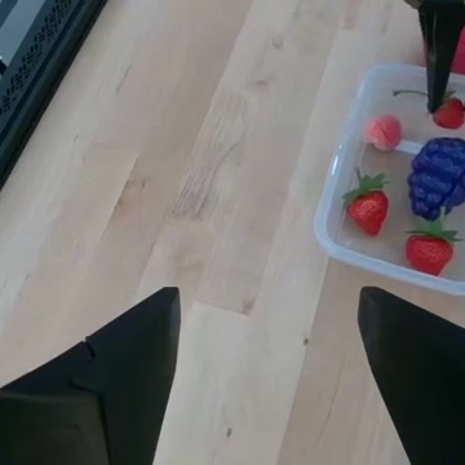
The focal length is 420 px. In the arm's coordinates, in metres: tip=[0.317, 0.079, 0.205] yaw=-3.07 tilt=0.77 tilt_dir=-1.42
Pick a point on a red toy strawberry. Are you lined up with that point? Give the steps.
Red toy strawberry: at (451, 114)
Going straight down, the gripper lands at: (272, 382)
Offset right in the picture ~ 0.134 m
Offset up in the picture ~ 0.175 m
Picture right, in the arm's axes = (cos(yaw), sin(yaw)) = (cos(-3.07), sin(-3.07)) = (-0.997, -0.072)
Picture up, in the arm's axes = (-sin(yaw), cos(yaw)) = (0.072, -0.997)
Move = offset right * picture right + offset up * picture up = 0.134 * (-0.997, -0.072) + 0.175 * (0.072, -0.997) = (-0.121, -0.184) m
Goal = tip + move = (0.317, 0.079) + (-0.121, -0.184) = (0.196, -0.105) m
Distance to move = sqrt((-0.121)**2 + (-0.184)**2) = 0.220 m
Lined up (within 0.02 m)? 0.220 >= 0.02, so no
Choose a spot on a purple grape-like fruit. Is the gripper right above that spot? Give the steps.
Purple grape-like fruit: at (447, 163)
Going straight down, the gripper lands at: (272, 382)
Offset right in the picture ~ 0.134 m
Offset up in the picture ~ 0.148 m
Picture right, in the arm's axes = (cos(yaw), sin(yaw)) = (cos(-3.07), sin(-3.07)) = (-0.997, -0.072)
Picture up, in the arm's axes = (-sin(yaw), cos(yaw)) = (0.072, -0.997)
Move = offset right * picture right + offset up * picture up = 0.134 * (-0.997, -0.072) + 0.148 * (0.072, -0.997) = (-0.123, -0.157) m
Goal = tip + move = (0.317, 0.079) + (-0.123, -0.157) = (0.194, -0.078) m
Distance to move = sqrt((-0.123)**2 + (-0.157)**2) = 0.199 m
Lined up (within 0.02 m)? 0.199 >= 0.02, so no
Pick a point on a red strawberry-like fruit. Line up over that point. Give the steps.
Red strawberry-like fruit: at (430, 251)
Going straight down, the gripper lands at: (272, 382)
Offset right in the picture ~ 0.115 m
Offset up in the picture ~ 0.085 m
Picture right, in the arm's axes = (cos(yaw), sin(yaw)) = (cos(-3.07), sin(-3.07)) = (-0.997, -0.072)
Picture up, in the arm's axes = (-sin(yaw), cos(yaw)) = (0.072, -0.997)
Move = offset right * picture right + offset up * picture up = 0.115 * (-0.997, -0.072) + 0.085 * (0.072, -0.997) = (-0.109, -0.093) m
Goal = tip + move = (0.317, 0.079) + (-0.109, -0.093) = (0.208, -0.014) m
Distance to move = sqrt((-0.109)**2 + (-0.093)**2) = 0.143 m
Lined up to begin with (within 0.02 m)? 0.143 >= 0.02, so no
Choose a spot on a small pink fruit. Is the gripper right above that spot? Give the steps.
Small pink fruit: at (381, 133)
Going straight down, the gripper lands at: (272, 382)
Offset right in the picture ~ 0.096 m
Offset up in the picture ~ 0.190 m
Picture right, in the arm's axes = (cos(yaw), sin(yaw)) = (cos(-3.07), sin(-3.07)) = (-0.997, -0.072)
Picture up, in the arm's axes = (-sin(yaw), cos(yaw)) = (0.072, -0.997)
Move = offset right * picture right + offset up * picture up = 0.096 * (-0.997, -0.072) + 0.190 * (0.072, -0.997) = (-0.082, -0.196) m
Goal = tip + move = (0.317, 0.079) + (-0.082, -0.196) = (0.235, -0.117) m
Distance to move = sqrt((-0.082)**2 + (-0.196)**2) = 0.212 m
Lined up (within 0.02 m)? 0.212 >= 0.02, so no
